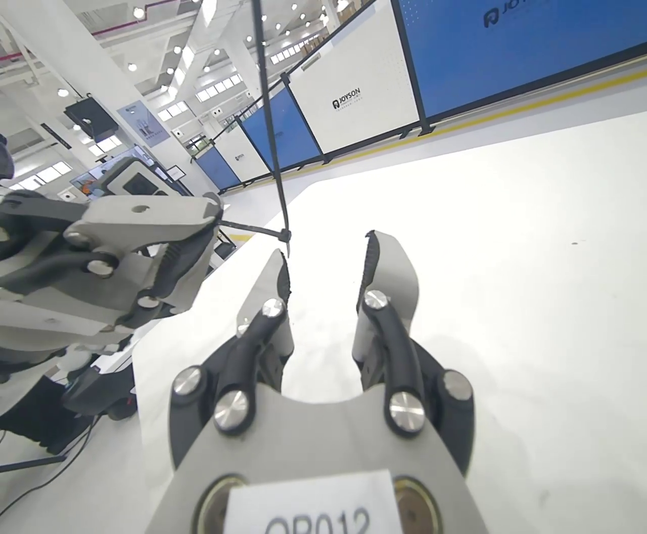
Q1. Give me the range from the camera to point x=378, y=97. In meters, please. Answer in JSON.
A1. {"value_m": 2.186}

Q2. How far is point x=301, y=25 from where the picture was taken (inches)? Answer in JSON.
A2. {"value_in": 200.4}

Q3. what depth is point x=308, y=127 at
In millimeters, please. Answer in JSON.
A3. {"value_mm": 2863}

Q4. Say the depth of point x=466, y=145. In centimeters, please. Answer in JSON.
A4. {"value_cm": 160.8}

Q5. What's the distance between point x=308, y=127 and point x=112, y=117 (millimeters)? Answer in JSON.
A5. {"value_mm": 2989}

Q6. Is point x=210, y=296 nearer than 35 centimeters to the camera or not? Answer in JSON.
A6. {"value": false}

